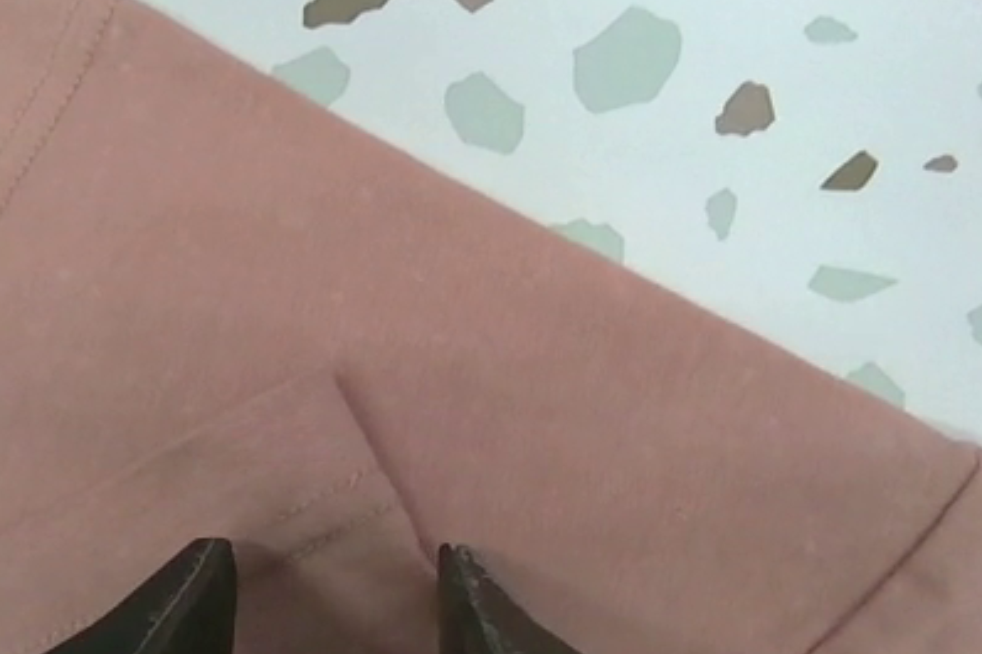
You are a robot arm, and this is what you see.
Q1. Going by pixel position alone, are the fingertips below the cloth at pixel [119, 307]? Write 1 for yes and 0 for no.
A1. 1

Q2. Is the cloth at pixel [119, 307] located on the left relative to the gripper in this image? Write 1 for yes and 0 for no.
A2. 1

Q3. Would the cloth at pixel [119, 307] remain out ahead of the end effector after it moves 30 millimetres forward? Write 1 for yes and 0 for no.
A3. 1

